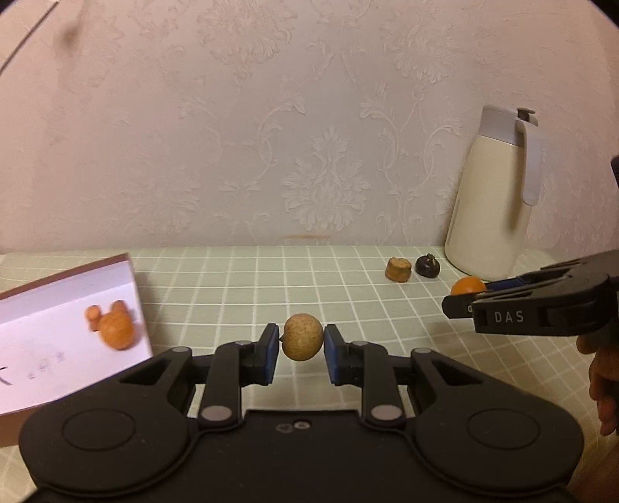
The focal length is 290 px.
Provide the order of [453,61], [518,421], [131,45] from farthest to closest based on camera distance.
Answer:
[453,61], [131,45], [518,421]

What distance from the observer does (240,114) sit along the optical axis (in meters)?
0.365

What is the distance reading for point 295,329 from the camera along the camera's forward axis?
14.2 cm

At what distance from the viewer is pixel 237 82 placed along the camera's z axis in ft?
1.118

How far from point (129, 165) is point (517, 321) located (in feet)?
1.635

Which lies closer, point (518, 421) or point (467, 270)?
point (518, 421)

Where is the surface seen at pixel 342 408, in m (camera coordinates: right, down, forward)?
(0.031, 0.119, 0.212)

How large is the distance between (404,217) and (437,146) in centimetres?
13.7

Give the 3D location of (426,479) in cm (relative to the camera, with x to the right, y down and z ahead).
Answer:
(2.3, 4.1, 3.9)

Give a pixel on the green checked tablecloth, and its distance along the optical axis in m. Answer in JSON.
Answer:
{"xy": [232, 286], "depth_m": 0.351}

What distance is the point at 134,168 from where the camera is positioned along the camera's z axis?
376 millimetres

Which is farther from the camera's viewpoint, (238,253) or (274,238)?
(274,238)

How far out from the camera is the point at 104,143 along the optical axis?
34.6 centimetres

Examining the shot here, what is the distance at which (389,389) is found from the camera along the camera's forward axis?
71 millimetres

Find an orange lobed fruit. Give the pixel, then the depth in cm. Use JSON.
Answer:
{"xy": [113, 327], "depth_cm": 22.7}

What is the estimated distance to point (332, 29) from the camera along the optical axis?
0.312m

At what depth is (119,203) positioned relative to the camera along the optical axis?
398mm

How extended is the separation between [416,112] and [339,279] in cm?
28.8

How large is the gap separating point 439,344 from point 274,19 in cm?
46.6

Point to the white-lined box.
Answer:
[47, 341]
